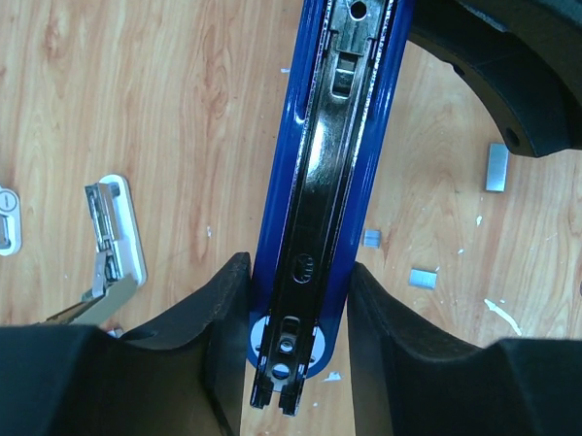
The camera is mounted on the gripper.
distance camera the spot at x=440, y=108
Answer:
11.1 in
I'm wondering how far the spot at x=203, y=56 is from the spot at x=440, y=108.
Answer:
8.1 in
The spot at x=175, y=14 is less than 20 in from camera, true?
Answer:
yes
What's the distance from my viewpoint to the spot at x=393, y=336?
Answer:
2.9 in
More than 6 in between the camera and the spot at x=219, y=242?
Answer:
yes
How big is the depth gap between the spot at x=203, y=56 and the spot at x=505, y=64?
Answer:
8.8 in
So how far away from us is the spot at x=70, y=300 in this picture?
Answer:
14.9 in
Could you work out the distance between the spot at x=393, y=336 and the spot at x=70, y=300?
Answer:
15.3 in
